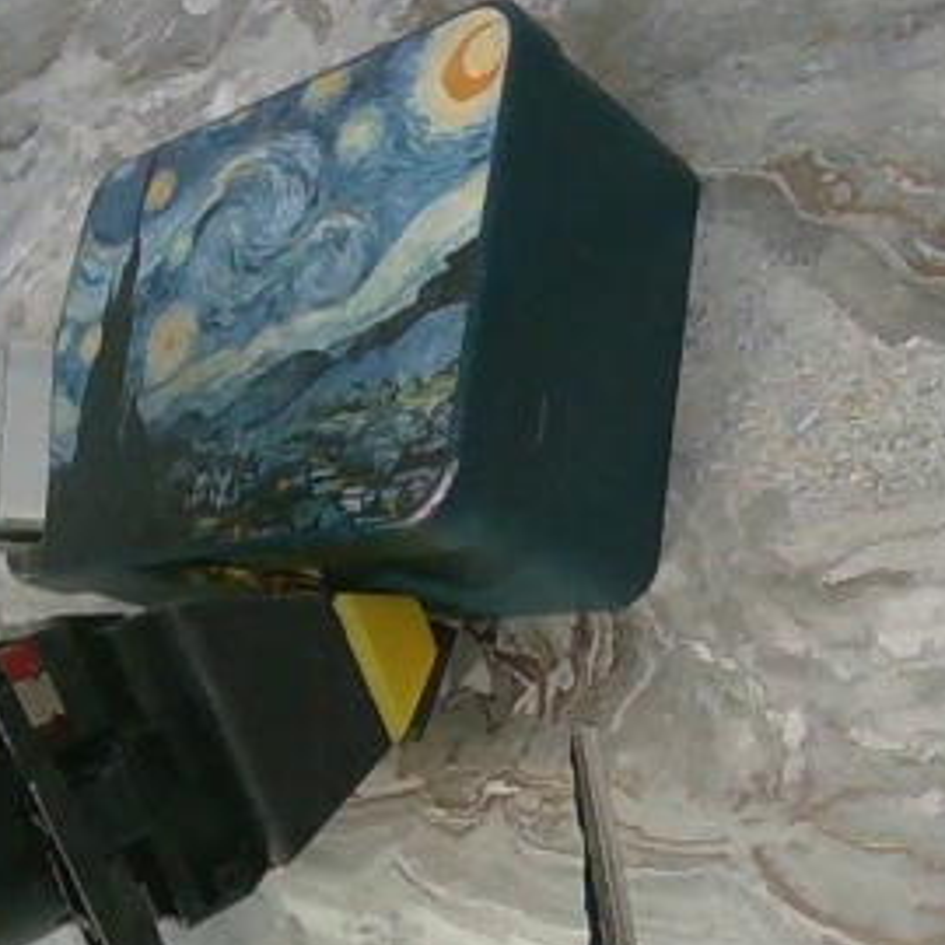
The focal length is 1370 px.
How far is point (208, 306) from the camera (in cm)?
34.8
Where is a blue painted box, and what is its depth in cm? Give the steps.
Pixel: (372, 309)
Edges: (341, 581), (402, 38)
Apparent size = sqrt((402 - 341)^2 + (581 - 38)^2) = 546 px
Real size: about 13.3 cm
Depth = focal length * real size / apparent size = 1370 * 13.3 / 546 = 33.4 cm
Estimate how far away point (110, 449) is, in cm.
35.9
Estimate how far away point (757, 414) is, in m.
0.327
